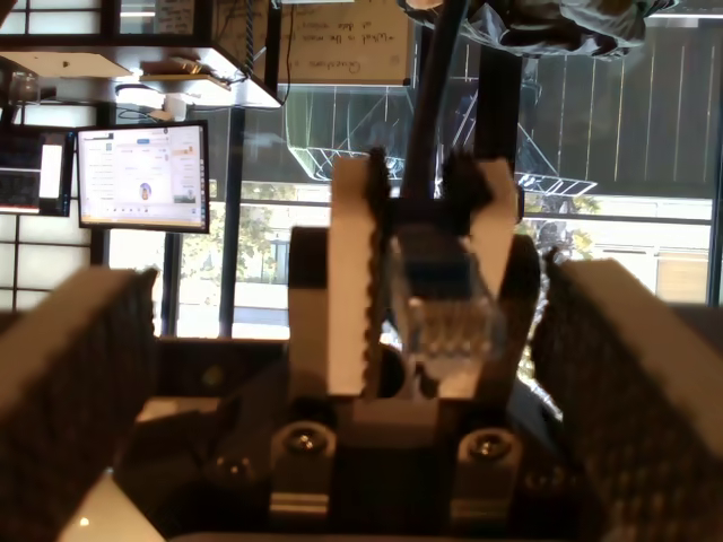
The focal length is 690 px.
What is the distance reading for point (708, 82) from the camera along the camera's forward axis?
2.902 metres

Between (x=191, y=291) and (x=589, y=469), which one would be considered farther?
(x=191, y=291)

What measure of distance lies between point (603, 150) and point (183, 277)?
1841 mm

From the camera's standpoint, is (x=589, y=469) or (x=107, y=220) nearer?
(x=589, y=469)

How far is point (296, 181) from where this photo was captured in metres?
2.815

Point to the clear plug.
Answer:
[446, 306]

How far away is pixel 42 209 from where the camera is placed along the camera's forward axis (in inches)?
90.24

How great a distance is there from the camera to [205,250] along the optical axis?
2.681 metres

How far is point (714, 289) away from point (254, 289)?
1975 millimetres

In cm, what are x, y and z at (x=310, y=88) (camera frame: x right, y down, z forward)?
(-17.4, -66.7, 246.3)

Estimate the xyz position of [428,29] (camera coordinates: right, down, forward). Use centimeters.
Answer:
(24.7, -86.9, 244.8)

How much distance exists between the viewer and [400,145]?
2.795 metres

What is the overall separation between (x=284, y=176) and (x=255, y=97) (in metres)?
0.712

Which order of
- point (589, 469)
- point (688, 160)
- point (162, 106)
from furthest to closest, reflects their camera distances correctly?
1. point (688, 160)
2. point (162, 106)
3. point (589, 469)

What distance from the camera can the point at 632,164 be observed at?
117.03 inches

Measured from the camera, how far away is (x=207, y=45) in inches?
64.65

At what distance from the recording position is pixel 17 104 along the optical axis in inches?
87.65

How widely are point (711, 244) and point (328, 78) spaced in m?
1.812
